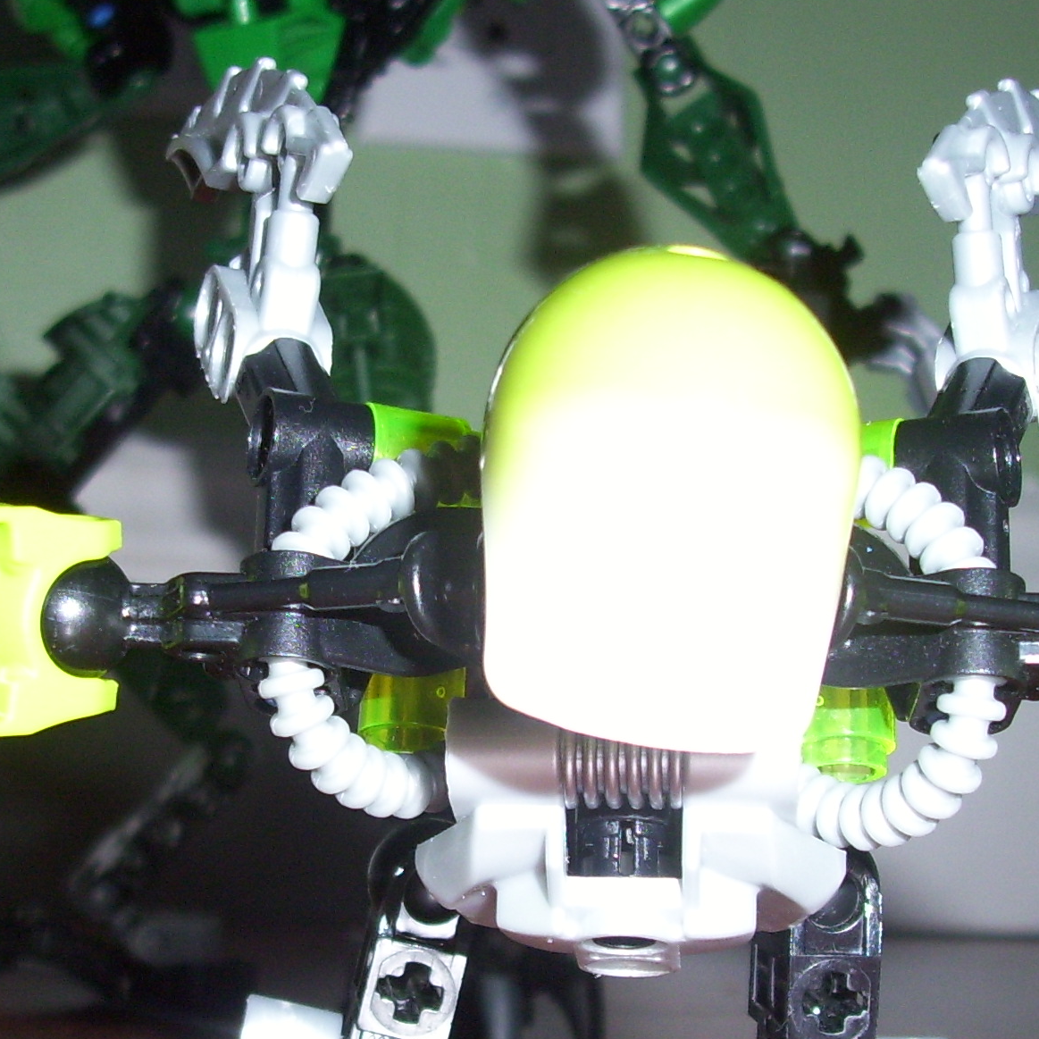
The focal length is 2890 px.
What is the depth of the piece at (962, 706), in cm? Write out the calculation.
Edges: (934, 485), (864, 851)
Physical size ≈ 3.1 cm
Size in pixels = √((934 − 864)² + (851 − 485)²) = 373 px
Distance from the camera = focal length × physical size / size in pixels = 2890 × 3.1 / 373 = 24.0 cm
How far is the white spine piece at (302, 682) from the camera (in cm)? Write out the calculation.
Edges: (376, 459), (388, 817)
Physical size ≈ 3.0 cm
Size in pixels = √((388 − 376)² + (817 − 459)²) = 358 px
Distance from the camera = focal length × physical size / size in pixels = 2890 × 3.0 / 358 = 24.2 cm
